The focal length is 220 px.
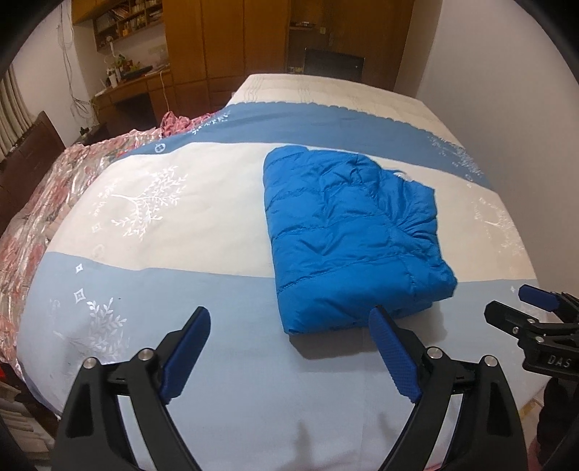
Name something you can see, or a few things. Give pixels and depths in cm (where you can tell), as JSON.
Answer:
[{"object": "floral quilt", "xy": [39, 203]}, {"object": "bed", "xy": [216, 363], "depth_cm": 24.8}, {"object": "blue puffer jacket", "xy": [347, 232], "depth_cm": 28.1}, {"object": "blue-and-white bedspread", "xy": [151, 217], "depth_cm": 37.5}]

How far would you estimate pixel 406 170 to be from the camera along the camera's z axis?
19.69 inches

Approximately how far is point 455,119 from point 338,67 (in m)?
0.93

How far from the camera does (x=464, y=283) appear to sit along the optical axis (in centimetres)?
33.1

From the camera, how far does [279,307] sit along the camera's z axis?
0.882 ft

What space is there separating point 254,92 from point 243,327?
2.821ft

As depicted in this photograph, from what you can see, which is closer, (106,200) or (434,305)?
(434,305)

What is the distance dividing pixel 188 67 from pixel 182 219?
2047 mm

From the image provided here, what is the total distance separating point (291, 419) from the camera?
215 mm

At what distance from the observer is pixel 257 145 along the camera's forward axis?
499 mm

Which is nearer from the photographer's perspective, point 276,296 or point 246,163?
point 276,296

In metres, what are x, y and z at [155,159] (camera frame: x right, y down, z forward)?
(-0.351, -0.233, 0.485)

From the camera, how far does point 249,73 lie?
60.93 inches

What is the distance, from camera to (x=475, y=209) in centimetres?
45.8

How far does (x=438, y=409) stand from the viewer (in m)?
0.04

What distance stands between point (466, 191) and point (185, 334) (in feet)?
2.46

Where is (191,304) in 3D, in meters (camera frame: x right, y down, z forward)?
(-0.136, 0.081, 0.290)

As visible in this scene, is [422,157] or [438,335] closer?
[438,335]
